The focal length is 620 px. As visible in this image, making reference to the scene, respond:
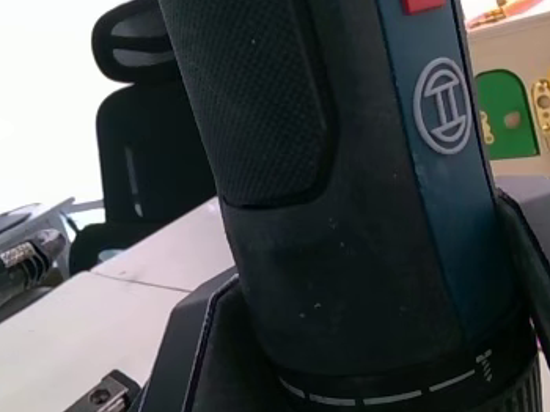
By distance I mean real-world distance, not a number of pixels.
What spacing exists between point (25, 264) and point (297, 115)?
2.55 inches

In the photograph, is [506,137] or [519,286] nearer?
[519,286]

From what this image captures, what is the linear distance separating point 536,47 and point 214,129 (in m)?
0.391

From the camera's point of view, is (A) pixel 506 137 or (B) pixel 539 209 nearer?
(B) pixel 539 209

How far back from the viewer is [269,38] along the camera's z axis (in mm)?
67

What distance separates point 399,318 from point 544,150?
405 mm

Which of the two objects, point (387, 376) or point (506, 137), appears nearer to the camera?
point (387, 376)

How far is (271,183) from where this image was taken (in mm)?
72

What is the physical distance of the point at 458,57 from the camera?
0.071 metres

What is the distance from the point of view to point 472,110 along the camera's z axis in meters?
0.073

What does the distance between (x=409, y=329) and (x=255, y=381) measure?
2.3 cm

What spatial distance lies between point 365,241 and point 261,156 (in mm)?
15

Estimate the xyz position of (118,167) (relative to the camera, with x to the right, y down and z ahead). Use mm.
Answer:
(-275, -68, 1120)

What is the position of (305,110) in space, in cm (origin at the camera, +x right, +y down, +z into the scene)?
(0.3, -1.0, 6.7)

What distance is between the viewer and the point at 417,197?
2.70 inches

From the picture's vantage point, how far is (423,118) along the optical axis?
0.225 ft

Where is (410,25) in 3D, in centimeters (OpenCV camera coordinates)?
(1.5, -2.0, 6.7)

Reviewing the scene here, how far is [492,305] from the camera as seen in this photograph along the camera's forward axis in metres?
0.074

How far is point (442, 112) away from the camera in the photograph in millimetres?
70

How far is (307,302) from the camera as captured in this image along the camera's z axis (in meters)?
0.074
